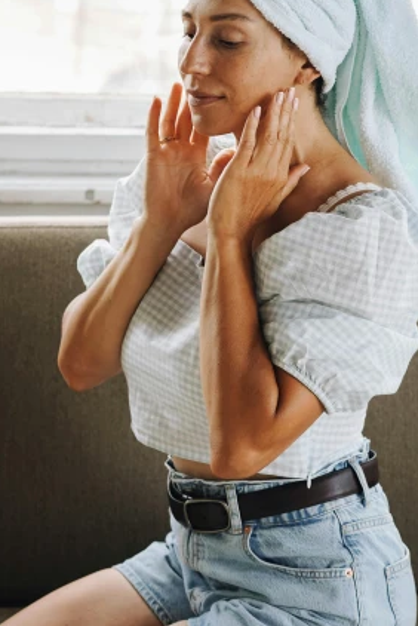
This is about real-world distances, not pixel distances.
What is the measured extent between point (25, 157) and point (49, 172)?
56 mm

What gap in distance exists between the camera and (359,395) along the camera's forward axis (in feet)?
4.65

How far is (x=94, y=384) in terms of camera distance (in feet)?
5.73

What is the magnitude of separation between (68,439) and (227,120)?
0.65 m

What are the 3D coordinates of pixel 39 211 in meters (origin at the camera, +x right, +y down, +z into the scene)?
(-0.33, -0.20, 2.33)

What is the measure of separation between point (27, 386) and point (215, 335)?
569 millimetres

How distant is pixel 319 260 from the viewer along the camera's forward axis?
1.42m

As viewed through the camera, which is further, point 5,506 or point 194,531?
point 5,506

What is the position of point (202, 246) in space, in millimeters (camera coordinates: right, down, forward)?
(-9, -92, 1658)

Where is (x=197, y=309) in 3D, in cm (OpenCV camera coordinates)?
(-1, -1, 160)

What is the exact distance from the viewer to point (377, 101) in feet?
5.04

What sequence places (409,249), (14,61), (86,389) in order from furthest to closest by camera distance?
1. (14,61)
2. (86,389)
3. (409,249)

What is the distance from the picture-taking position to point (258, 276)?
4.87 feet

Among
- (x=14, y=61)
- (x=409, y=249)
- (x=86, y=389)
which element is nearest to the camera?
(x=409, y=249)

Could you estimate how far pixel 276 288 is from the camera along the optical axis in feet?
4.77

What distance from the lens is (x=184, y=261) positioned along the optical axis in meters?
1.66

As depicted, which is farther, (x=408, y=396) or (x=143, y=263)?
(x=408, y=396)

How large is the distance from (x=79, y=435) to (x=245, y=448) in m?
0.58

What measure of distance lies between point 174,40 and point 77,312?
944 millimetres

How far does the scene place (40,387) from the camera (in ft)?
6.27

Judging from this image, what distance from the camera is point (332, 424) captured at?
1.54m

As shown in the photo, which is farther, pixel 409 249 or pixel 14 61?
pixel 14 61

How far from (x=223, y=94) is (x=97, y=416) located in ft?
2.10
